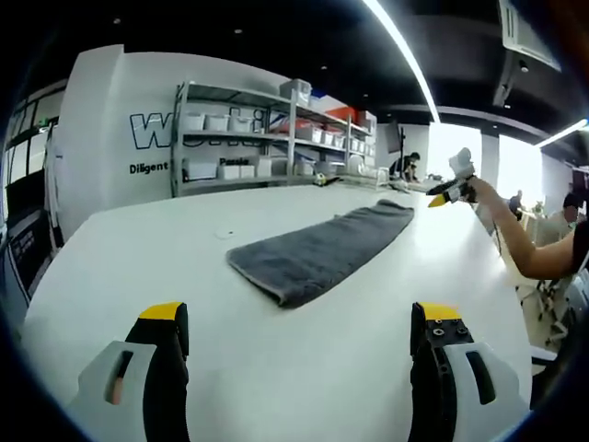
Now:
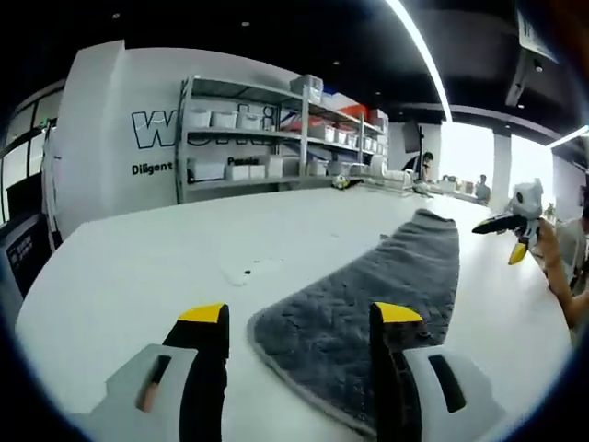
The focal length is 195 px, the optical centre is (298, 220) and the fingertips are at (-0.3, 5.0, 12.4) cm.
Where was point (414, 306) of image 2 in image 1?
[337, 253]
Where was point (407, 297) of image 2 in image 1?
[332, 250]
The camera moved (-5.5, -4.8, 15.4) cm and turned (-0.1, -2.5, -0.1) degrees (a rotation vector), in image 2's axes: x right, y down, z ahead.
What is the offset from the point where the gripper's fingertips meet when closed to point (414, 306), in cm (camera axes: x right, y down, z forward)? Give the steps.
In image 1: (337, 253)
Lens distortion: too large to triangulate
Estimated depth ≈ 19.0 cm
Right of the camera ≈ 14.2 cm
Down from the camera ≈ 10.5 cm
From the fingertips = (right, down, depth) - fingertips = (14.2, 10.5, 19.0) - (-0.3, 5.0, 12.4) = (14.5, 5.5, 6.6) cm
Between the fingers? no
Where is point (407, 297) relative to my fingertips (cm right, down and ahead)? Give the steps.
In image 1: (332, 250)
Lens distortion: too large to triangulate
Estimated depth ≈ 20.7 cm
Right of the camera ≈ 14.0 cm
Down from the camera ≈ 9.9 cm
From the fingertips = (right, down, depth) - fingertips = (14.0, 9.9, 20.7) - (-0.3, 5.0, 12.4) = (14.3, 4.9, 8.3) cm
Between the fingers? no
